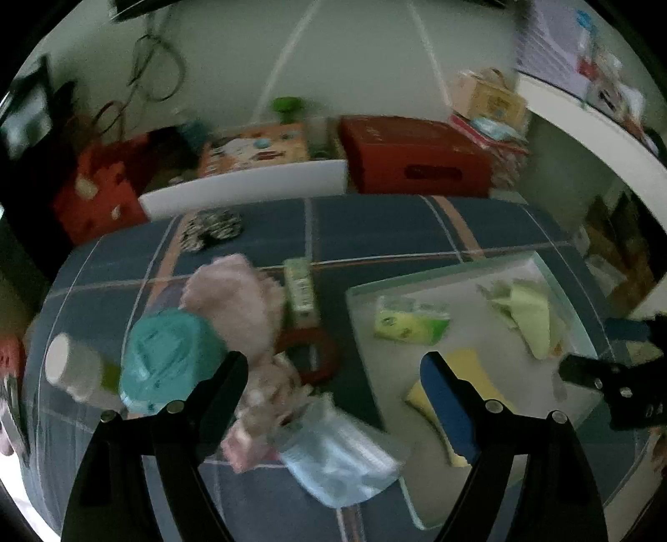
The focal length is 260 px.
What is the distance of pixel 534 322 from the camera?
0.207 m

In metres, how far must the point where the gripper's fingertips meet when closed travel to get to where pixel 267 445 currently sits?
0.085

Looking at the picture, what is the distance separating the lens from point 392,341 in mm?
244

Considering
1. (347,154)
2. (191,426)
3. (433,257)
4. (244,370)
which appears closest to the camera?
(191,426)

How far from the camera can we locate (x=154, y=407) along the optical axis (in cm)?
12.9

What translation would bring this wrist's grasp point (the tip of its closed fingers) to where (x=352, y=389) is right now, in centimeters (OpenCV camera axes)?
(1.8, 5.7, 8.8)

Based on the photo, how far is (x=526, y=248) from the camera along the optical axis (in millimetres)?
331

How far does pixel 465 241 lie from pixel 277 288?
0.271m

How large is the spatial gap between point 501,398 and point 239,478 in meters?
0.239

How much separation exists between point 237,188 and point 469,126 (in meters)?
0.612

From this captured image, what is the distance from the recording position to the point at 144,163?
387 mm

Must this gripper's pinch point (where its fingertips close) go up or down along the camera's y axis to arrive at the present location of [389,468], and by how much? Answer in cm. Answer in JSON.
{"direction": "down", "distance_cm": 8.1}

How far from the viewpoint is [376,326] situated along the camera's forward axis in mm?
228

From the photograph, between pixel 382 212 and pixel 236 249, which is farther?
pixel 382 212

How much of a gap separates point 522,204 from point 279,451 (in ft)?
1.948

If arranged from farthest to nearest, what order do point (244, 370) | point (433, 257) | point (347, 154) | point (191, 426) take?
point (347, 154) → point (433, 257) → point (244, 370) → point (191, 426)

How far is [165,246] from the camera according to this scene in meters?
0.334

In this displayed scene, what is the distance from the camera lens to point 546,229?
1.202ft

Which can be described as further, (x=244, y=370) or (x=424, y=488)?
(x=424, y=488)

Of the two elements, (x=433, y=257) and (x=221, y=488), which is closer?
(x=221, y=488)

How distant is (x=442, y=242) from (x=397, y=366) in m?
0.196

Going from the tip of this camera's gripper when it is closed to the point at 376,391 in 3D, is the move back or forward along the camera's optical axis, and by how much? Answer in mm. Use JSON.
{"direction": "forward", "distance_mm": 84}

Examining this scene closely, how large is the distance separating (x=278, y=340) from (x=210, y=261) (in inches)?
6.21

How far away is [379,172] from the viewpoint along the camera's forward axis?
47.2 cm

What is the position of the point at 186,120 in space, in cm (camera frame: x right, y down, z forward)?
(-38.3, -44.0, 48.9)

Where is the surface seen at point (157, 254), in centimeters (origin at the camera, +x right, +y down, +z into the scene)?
(-26.6, -4.9, 32.2)

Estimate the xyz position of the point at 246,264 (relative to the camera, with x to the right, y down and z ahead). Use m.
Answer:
(-0.099, -0.026, 0.286)
